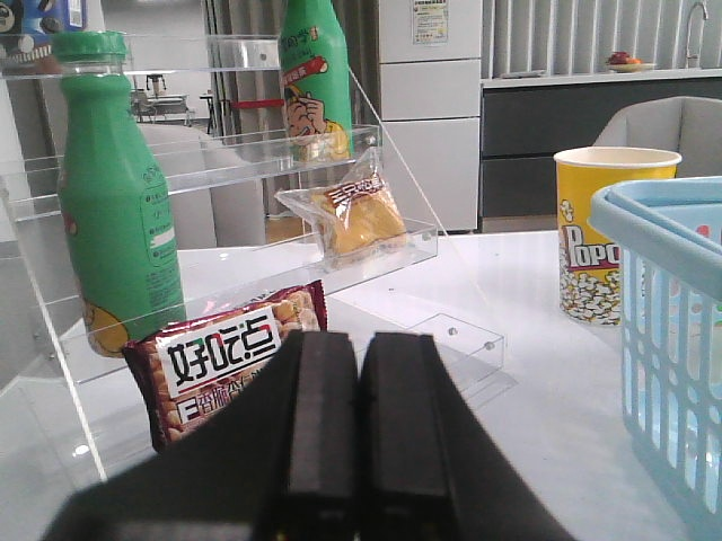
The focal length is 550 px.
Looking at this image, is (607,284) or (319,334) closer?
(319,334)

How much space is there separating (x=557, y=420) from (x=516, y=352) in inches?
4.51

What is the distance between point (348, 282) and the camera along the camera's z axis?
0.481m

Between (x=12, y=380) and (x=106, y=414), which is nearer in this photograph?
(x=106, y=414)

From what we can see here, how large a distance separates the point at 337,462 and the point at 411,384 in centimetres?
2.1

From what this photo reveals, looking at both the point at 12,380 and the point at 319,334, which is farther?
the point at 12,380

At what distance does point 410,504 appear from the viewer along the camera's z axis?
0.069m

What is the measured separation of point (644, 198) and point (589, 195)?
15.7cm

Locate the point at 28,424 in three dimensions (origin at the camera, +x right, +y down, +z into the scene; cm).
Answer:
(-28.7, 15.4, 48.0)

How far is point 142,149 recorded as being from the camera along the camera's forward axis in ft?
1.175

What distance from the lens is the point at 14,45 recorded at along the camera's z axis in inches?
16.97

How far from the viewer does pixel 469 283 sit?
0.737 metres

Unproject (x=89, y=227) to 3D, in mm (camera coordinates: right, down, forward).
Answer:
(-168, -11, 344)

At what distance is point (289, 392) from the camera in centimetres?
9.0

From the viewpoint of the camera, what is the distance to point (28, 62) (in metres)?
0.436

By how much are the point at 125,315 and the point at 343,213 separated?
0.640ft

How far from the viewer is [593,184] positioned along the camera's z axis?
55.0cm

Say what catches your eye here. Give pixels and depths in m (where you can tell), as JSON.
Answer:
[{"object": "red snack packet", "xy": [226, 365], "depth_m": 0.357}, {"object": "bagged bread", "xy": [359, 214], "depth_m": 0.489}, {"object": "popcorn cup", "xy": [583, 205]}]
